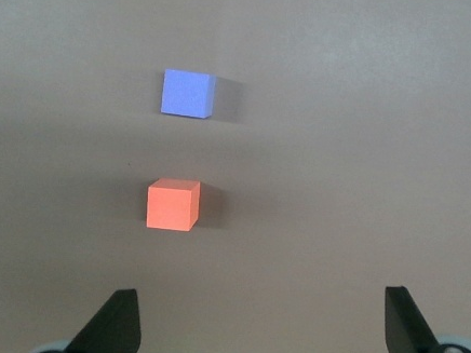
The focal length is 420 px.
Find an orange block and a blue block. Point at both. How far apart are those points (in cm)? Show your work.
Orange block: at (173, 198), depth ≈ 59.2 cm
Blue block: at (187, 92), depth ≈ 57.3 cm
Difference across the image ≈ 15.0 cm
Depth difference = 59.2 - 57.3 = 1.9 cm
Straight-line distance = sqrt(difference across the image^2 + depth difference^2) = sqrt(15.0^2 + 1.9^2) = 15.1 cm
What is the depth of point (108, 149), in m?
0.65
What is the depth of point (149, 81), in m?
0.63
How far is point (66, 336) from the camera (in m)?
0.69
